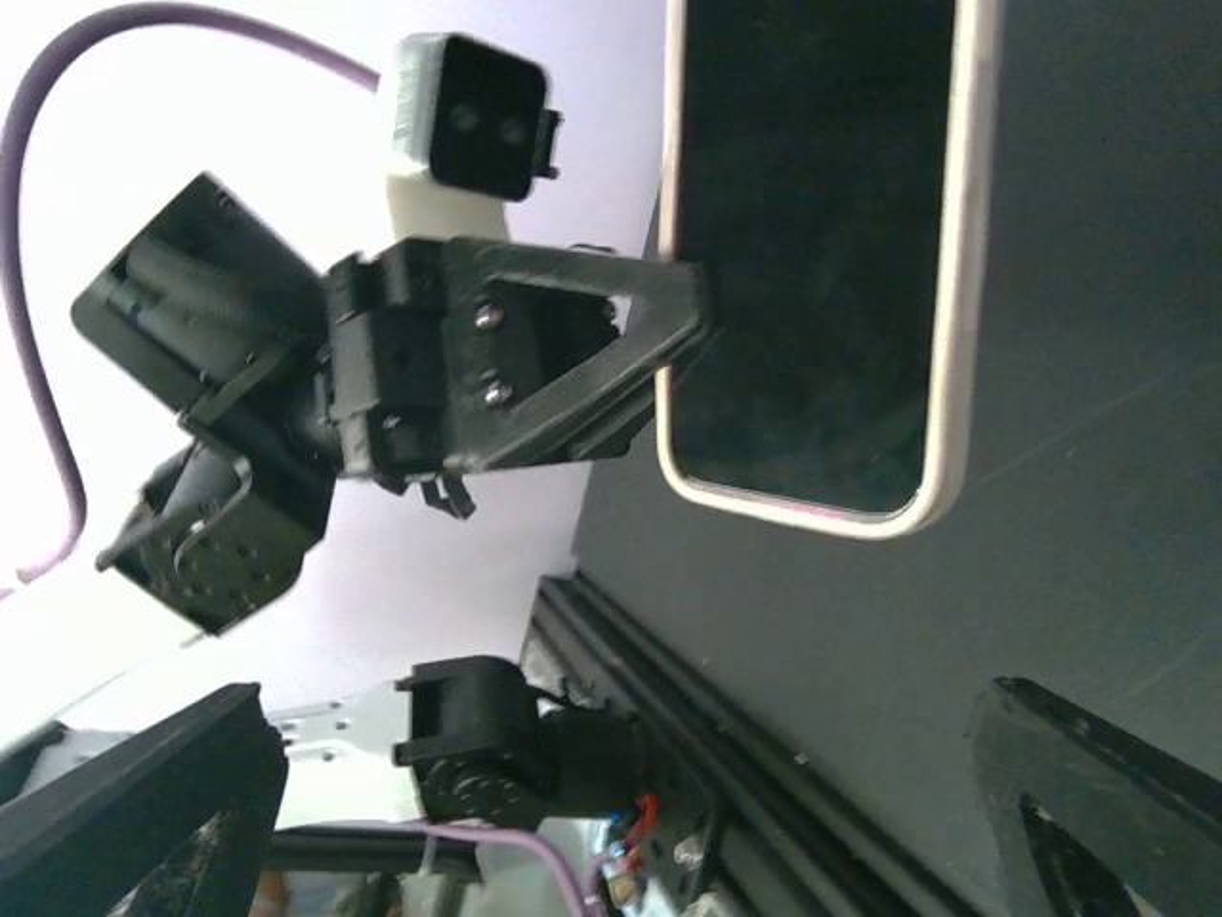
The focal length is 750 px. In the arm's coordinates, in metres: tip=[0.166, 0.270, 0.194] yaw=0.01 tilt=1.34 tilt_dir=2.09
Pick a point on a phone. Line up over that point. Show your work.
Phone: at (829, 148)
Spot straight below the gripper: right of the picture
Error right in the picture ≈ 0.021 m, after correcting for the viewing angle (in raw pixels, the point is left of the landing spot)
Error up in the picture ≈ 0.114 m
Picture right, in the arm's axes = (cos(yaw), sin(yaw)) = (cos(0.01), sin(0.01)) = (1.000, 0.010)
Picture up, in the arm's axes = (-sin(yaw), cos(yaw)) = (-0.010, 1.000)
Move = error right × picture right + error up × picture up = 0.021 × (1.000, 0.010) + 0.114 × (-0.010, 1.000) = (0.020, 0.114) m
New position = tip + move = (0.166, 0.270) + (0.020, 0.114) = (0.186, 0.384) m
Distance to move = √(0.020² + 0.114²) = 0.116 m
Lined up before moving (within 0.02 m)? 0.116 ≥ 0.02, so no
